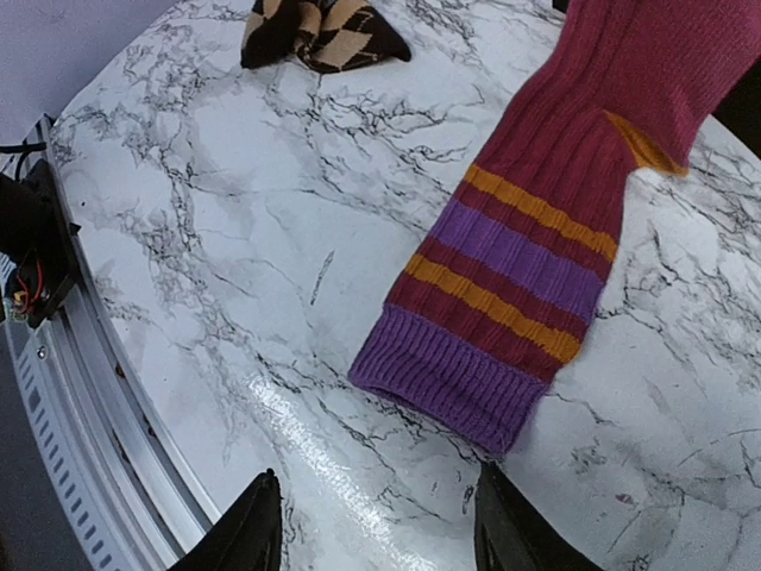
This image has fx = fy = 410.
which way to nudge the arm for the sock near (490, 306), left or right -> Relative to the gripper, the sock near (490, 306) is on the right.
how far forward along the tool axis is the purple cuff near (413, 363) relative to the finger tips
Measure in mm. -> Projected onto the approach axis, the distance from the fingertips to the purple cuff near (413, 363) comes to 75mm.
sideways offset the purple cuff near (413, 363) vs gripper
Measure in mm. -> To line the gripper up with the purple cuff near (413, 363), it needs to move 17mm to the right.
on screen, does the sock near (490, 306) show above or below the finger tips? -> The sock near (490, 306) appears above the finger tips in the picture.
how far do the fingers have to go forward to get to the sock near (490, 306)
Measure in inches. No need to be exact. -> Projected onto the approach axis, the distance from the fingertips to the sock near (490, 306) comes to 3in.
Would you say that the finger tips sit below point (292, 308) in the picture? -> Yes.
